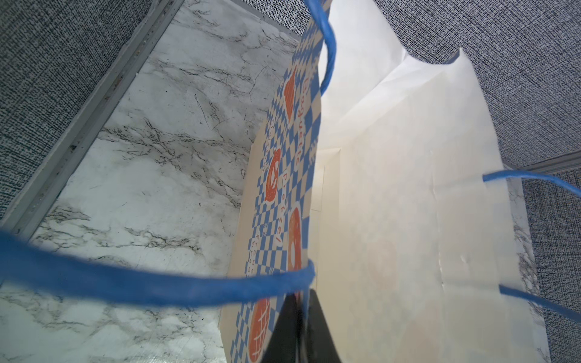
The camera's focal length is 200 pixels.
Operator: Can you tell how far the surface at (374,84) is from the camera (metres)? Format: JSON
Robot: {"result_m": 0.185}
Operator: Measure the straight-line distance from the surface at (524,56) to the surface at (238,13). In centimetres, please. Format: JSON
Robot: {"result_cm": 64.6}
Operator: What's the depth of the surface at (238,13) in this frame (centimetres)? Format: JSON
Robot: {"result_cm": 43.0}
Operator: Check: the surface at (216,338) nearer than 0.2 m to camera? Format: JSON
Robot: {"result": false}
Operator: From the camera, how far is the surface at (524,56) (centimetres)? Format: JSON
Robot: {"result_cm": 46.0}
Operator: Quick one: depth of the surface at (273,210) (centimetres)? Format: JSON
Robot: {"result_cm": 12.9}
